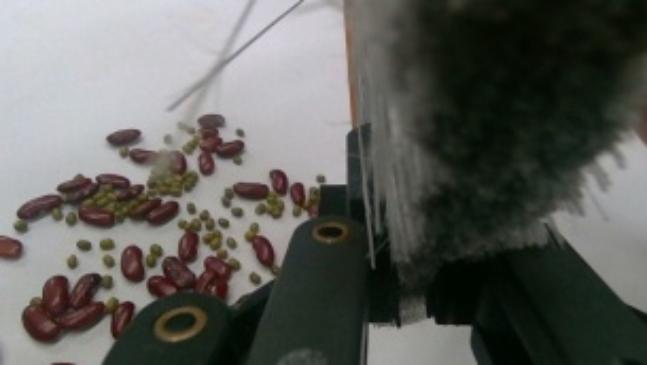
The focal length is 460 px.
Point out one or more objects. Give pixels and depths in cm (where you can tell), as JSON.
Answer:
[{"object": "table", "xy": [62, 37], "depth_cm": 31.1}, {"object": "brush", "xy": [539, 60]}]

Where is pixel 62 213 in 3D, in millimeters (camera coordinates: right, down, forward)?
(-118, 14, 217)

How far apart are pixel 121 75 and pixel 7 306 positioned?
0.157 metres

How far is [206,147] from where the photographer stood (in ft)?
0.842

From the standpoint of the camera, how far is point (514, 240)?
7.1 centimetres

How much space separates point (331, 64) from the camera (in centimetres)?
34.1

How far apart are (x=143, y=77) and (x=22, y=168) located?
0.093 metres

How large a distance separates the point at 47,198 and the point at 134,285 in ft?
0.201

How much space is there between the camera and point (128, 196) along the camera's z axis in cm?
22.3

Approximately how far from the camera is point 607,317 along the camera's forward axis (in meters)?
0.057

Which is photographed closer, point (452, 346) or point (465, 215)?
point (465, 215)

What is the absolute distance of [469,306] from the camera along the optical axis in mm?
81

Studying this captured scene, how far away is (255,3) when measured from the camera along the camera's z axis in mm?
389

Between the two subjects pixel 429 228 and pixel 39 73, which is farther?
pixel 39 73

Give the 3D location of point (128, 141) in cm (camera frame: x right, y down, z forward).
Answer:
(-10.4, -2.3, 25.2)

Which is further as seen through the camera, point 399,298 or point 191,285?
point 191,285

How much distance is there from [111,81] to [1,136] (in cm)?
6.8

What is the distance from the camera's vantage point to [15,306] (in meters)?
0.186
